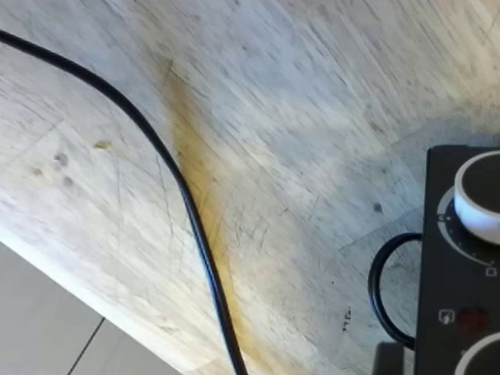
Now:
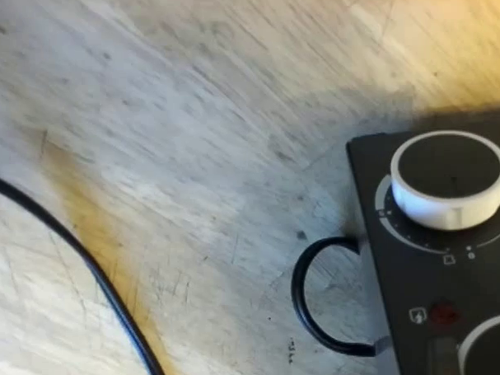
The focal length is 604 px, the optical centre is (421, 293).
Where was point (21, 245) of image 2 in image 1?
[131, 161]
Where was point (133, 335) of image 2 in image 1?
[208, 267]
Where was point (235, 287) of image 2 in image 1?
[307, 244]
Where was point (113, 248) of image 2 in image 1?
[207, 181]
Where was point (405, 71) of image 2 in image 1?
out of view
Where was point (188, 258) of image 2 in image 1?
[270, 206]
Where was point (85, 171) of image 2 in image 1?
[198, 105]
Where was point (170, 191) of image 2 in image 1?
[267, 139]
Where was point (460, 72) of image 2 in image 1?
out of view
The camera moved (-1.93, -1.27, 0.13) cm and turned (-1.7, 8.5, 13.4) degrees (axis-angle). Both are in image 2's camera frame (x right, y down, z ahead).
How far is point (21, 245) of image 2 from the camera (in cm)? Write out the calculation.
In image 1: (131, 161)
Lens distortion: small
With the camera's turn undone = (131, 161) rotated by (1.7, -8.5, -13.4) degrees = (-18, 218)
Parallax in x = -18 - 21 = -39 px
Pixels from centre = -18 - 421 = -439 px
Depth = (focal length × move right - pixels from centre × move ahead) / parallax = (604 × (-1.93) - (-439) × 0.13) / (-39) = (-1165.72 - (-57.07)) / (-39) = -1108.65 / (-39) = 28.4 cm
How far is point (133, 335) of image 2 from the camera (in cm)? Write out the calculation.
In image 1: (208, 267)
Lens distortion: small
With the camera's turn undone = (208, 267) rotated by (1.7, -8.5, -13.4) degrees = (99, 311)
Parallax in x = 99 - 133 = -34 px
Pixels from centre = 99 - 421 = -322 px
Depth = (focal length × move right - pixels from centre × move ahead) / parallax = (604 × (-1.93) - (-322) × 0.13) / (-34) = (-1165.72 - (-41.86)) / (-34) = -1123.86 / (-34) = 33.1 cm
